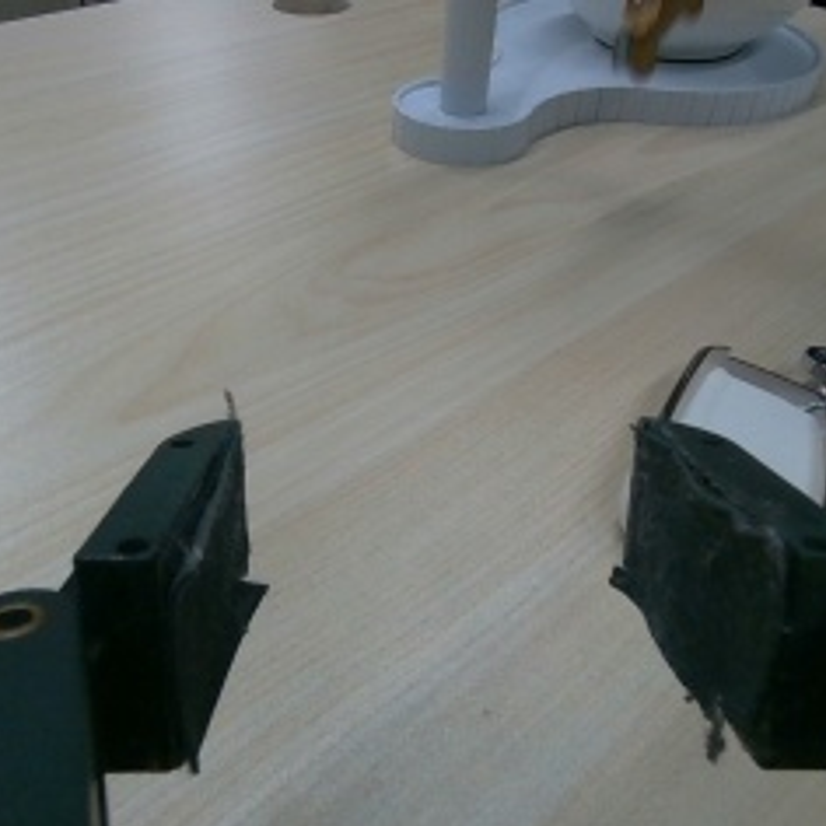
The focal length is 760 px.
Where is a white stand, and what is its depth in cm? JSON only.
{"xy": [544, 85], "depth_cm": 32.6}
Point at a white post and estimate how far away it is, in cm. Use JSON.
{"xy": [463, 96], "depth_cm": 30.1}
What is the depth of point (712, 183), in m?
0.297
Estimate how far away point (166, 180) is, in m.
0.290
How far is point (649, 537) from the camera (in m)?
0.096
